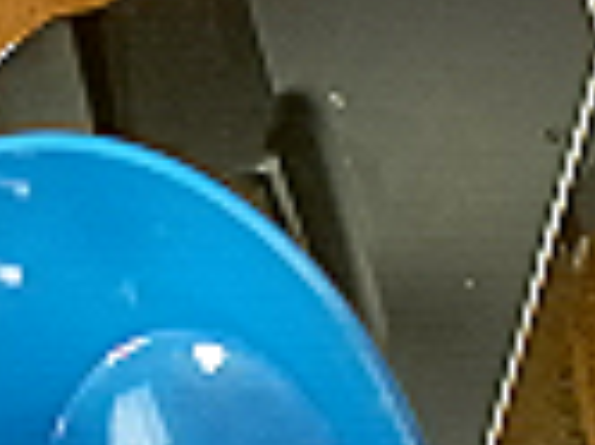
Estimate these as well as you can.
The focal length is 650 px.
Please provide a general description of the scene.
A glossy blue bowl occupies the lower left of the view, with bright reflections on its surface. Behind it is a dark grey surface with darker shapes and a thin light edge on the right. Brown, wood-coloured areas appear at the upper left corner and along the right side.
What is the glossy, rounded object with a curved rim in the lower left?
It appears to be a blue bowl.
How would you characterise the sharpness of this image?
Blurry and low in resolution.
In this picture, how far from the camera is the bright blue bowl at pixel (75, 398) in cm? No need to be exact.
19 centimetres
